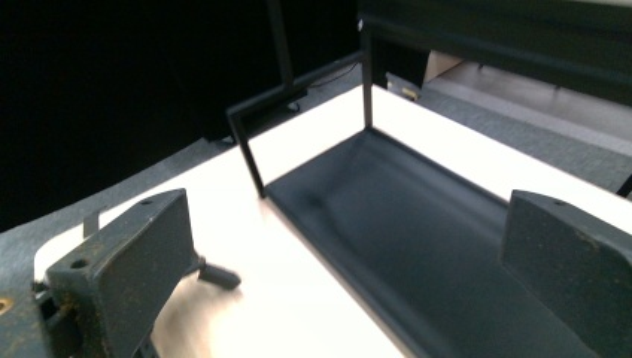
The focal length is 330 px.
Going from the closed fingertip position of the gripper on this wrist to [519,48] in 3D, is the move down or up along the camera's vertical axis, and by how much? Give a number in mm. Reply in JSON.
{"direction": "up", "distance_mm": 103}

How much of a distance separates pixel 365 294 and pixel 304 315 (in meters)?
0.056

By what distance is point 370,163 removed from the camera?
409 mm

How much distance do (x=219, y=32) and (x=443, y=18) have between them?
1.050 meters

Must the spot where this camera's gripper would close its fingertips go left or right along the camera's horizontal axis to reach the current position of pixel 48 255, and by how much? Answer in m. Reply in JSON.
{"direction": "left", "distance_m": 0.304}

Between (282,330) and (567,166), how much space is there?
1406 mm

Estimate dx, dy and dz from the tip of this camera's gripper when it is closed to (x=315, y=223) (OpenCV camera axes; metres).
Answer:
(-0.009, 0.041, 0.235)

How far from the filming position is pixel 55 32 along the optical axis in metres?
0.909

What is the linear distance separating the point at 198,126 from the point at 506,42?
4.042 ft

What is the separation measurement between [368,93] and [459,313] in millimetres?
281

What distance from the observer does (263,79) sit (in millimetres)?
1355

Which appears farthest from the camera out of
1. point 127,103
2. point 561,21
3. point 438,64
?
point 438,64

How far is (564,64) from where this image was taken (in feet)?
0.734

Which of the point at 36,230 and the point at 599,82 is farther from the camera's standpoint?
the point at 36,230

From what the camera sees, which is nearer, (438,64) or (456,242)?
(456,242)

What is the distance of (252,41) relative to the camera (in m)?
1.239

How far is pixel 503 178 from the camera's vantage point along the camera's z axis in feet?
1.210

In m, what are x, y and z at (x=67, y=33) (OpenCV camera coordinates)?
(-0.714, -0.418, 0.927)

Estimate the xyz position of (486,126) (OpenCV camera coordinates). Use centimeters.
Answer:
(79.2, -24.3, 149.3)

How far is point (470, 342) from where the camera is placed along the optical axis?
0.245 metres

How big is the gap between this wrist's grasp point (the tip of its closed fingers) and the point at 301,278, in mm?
216

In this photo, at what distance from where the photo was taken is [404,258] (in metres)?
0.304

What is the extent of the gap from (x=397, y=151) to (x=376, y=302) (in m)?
0.207

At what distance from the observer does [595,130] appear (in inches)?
54.12

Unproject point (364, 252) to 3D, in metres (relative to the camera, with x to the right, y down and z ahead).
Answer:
(0.047, 0.072, 0.314)

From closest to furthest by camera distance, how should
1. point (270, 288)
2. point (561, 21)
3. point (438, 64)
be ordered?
point (561, 21), point (270, 288), point (438, 64)
